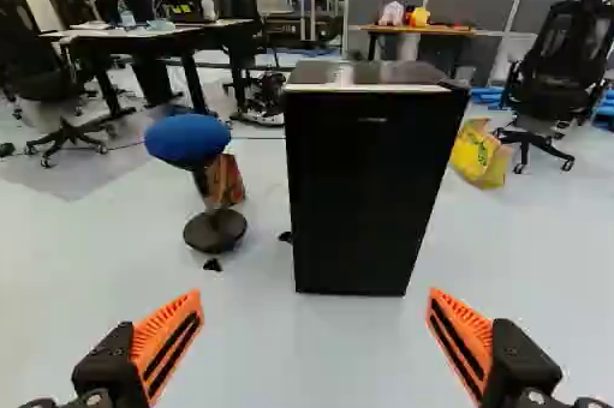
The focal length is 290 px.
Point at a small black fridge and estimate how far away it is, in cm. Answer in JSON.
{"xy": [369, 192], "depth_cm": 85.7}
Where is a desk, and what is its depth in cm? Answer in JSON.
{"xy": [162, 35], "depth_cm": 158.7}
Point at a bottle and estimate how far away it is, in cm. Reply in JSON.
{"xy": [126, 10], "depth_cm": 174.8}
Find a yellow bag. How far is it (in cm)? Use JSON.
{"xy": [478, 154], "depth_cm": 181.2}
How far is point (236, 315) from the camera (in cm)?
111.3
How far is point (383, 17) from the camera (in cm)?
273.7
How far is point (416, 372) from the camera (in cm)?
93.8
